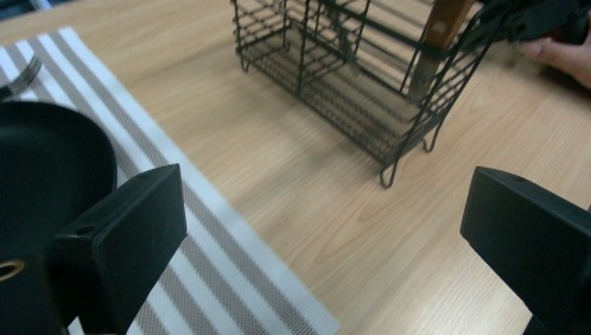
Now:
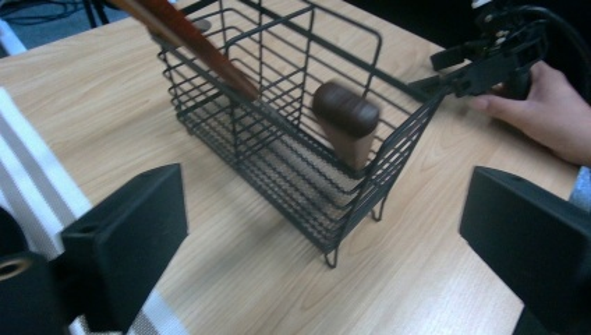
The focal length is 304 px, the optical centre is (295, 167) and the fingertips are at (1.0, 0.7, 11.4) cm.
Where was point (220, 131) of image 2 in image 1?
[284, 65]
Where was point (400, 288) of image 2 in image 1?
[452, 209]
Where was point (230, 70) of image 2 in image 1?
out of view
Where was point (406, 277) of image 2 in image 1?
[457, 200]
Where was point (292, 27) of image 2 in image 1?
out of view
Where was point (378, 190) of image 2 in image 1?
[433, 118]
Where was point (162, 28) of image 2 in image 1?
out of view
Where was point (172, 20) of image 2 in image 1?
out of view
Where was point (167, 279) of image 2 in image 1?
[232, 189]
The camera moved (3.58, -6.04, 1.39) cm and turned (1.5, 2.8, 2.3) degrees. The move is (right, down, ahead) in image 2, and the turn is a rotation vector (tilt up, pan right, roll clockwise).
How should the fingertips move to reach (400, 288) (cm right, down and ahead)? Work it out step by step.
In image 1: (452, 209)
Lens distortion: small
Without the rotation = (452, 209) rotated by (-1.5, -2.8, -2.3) degrees = (436, 210)
Shift in y = 210 − 288 = -78 px
Pixels from centre = 210 − 167 = 43 px
Depth = (focal length × move down − pixels from centre × move ahead) / shift = (304 × (-6.04) − 43 × 1.39) / (-78) = (-1836.16 − 59.77) / (-78) = -1895.93 / (-78) = 24.3 cm
Right of the camera = (x − centre x) × depth / focal length = (400 − 295) × 24.3 / 304 = 8.4 cm
Down from the camera = (y − centre y) × depth / focal length = (288 − 167) × 24.3 / 304 = 9.7 cm
Offset = (right, down, depth) − fingertips = (8.4, 9.7, 24.3) − (1.0, 0.7, 11.4) = (7.4, 9.0, 12.9) cm
Between the fingers? no
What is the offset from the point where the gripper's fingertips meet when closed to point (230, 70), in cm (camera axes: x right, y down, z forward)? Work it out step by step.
In image 1: out of view, so can't triangulate
Depth by eye ≈ 16.1 cm
Right of the camera = (x − centre x) × depth / focal length = (230 − 295) × 16.1 / 304 = -3.4 cm
Down from the camera = (y − centre y) × depth / focal length = (70 − 167) × 16.1 / 304 = -5.1 cm
Offset = (right, down, depth) − fingertips = (-3.4, -5.1, 16.1) − (1.0, 0.7, 11.4) = (-4.4, -5.8, 4.7) cm
Between the fingers? no
